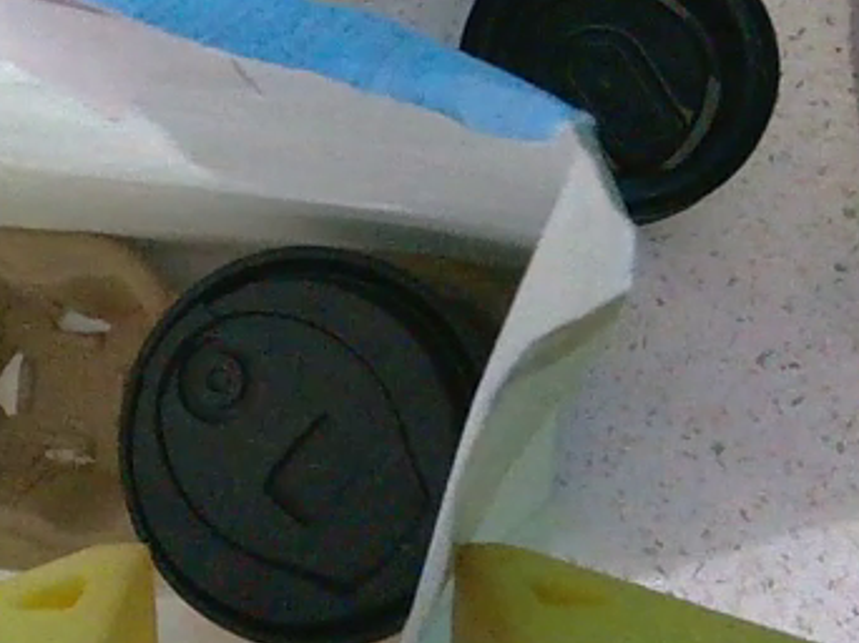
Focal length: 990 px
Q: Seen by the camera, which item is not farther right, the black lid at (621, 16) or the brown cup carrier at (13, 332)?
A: The brown cup carrier.
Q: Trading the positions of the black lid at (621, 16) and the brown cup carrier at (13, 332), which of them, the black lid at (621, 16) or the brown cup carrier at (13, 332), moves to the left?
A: The black lid.
